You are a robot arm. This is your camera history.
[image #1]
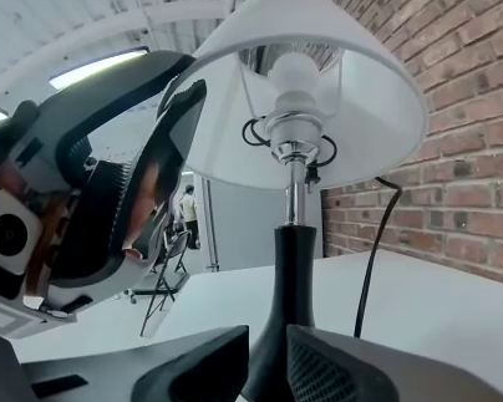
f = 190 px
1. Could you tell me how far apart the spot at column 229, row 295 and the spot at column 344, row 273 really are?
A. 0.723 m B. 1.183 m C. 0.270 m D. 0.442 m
C. 0.270 m
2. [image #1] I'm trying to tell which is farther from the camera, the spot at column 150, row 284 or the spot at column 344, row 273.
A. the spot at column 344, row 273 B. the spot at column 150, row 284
B. the spot at column 150, row 284
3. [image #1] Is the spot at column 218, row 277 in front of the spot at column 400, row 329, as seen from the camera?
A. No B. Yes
A. No
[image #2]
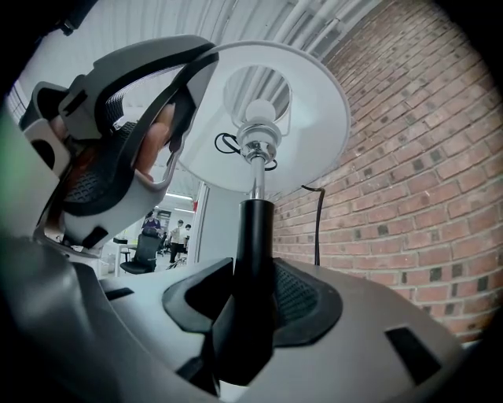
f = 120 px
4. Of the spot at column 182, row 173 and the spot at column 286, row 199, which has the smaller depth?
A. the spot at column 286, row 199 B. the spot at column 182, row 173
A. the spot at column 286, row 199
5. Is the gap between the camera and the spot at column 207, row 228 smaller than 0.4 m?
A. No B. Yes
A. No
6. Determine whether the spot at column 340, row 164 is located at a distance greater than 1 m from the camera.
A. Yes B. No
B. No
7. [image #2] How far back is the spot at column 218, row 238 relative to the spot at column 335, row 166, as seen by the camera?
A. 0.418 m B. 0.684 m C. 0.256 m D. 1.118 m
C. 0.256 m
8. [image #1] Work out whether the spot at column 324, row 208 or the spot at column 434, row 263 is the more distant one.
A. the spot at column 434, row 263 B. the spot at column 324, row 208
B. the spot at column 324, row 208
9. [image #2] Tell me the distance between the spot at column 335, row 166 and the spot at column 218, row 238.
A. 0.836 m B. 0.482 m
A. 0.836 m
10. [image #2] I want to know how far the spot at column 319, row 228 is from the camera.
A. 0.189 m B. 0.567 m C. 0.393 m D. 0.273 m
B. 0.567 m
